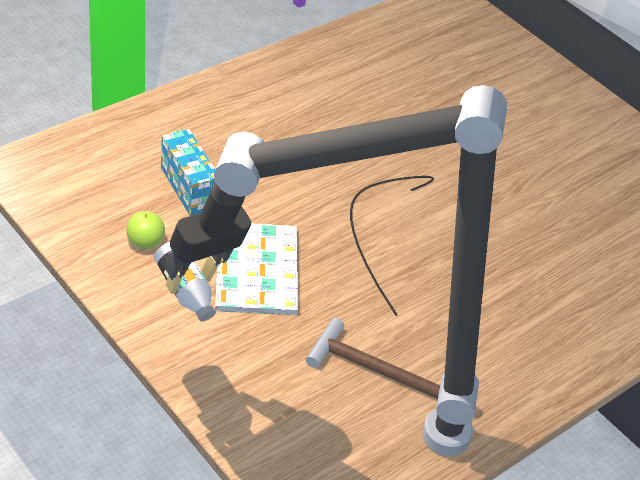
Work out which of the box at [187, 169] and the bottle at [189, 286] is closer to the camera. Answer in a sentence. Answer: The bottle sits closer.
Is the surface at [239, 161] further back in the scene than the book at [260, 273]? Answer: no
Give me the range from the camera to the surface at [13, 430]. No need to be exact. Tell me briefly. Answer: Roughly 3.3 meters from the viewpoint.
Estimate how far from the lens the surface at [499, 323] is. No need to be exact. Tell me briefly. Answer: Roughly 2.4 meters from the viewpoint.
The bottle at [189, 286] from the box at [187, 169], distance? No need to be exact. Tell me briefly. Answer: 0.5 meters
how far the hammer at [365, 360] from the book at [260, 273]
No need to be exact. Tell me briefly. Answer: Just about 0.3 meters.
